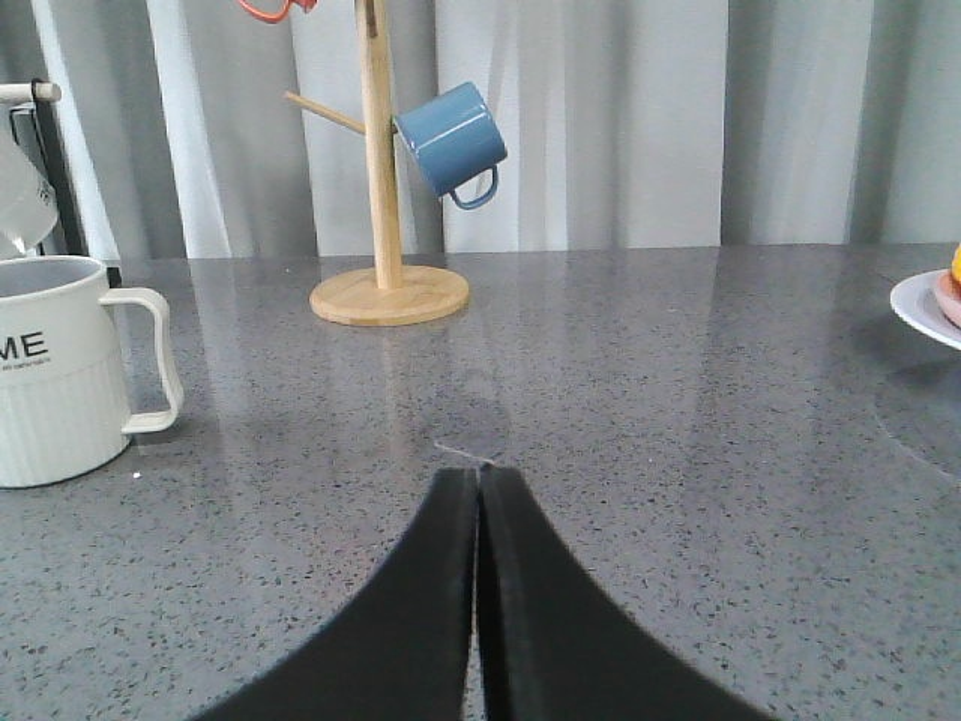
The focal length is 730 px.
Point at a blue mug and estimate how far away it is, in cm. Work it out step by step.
Location: (452, 135)
Edge pixels: (421, 170), (497, 131)
Apparent size = √((497 − 421)² + (170 − 131)²) = 85 px
Actual size ≈ 6.5 cm
Depth = focal length × actual size / apparent size = 730 × 6.5 / 85 = 55.8 cm
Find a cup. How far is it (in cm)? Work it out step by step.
Location: (68, 419)
Edge pixels: (91, 259), (91, 469)
Apparent size = 469 − 259 = 210 px
Actual size ≈ 10.8 cm
Depth = focal length × actual size / apparent size = 730 × 10.8 / 210 = 37.5 cm
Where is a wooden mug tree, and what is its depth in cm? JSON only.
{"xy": [388, 293], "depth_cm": 59.8}
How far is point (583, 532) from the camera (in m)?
0.317
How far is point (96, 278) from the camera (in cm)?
35.6
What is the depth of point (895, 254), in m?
0.696
